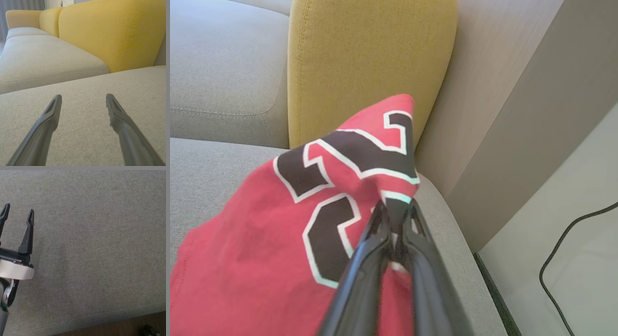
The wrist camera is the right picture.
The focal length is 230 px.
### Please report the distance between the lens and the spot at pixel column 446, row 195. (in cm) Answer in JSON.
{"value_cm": 49.0}

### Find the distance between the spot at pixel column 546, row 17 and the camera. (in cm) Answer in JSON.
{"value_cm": 30.5}

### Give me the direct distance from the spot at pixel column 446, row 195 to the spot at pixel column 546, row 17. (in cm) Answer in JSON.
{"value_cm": 32.6}

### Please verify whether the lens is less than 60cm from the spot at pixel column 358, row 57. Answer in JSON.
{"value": true}

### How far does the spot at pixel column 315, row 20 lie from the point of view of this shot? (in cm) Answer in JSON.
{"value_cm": 38.8}

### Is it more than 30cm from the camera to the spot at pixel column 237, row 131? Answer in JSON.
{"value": true}

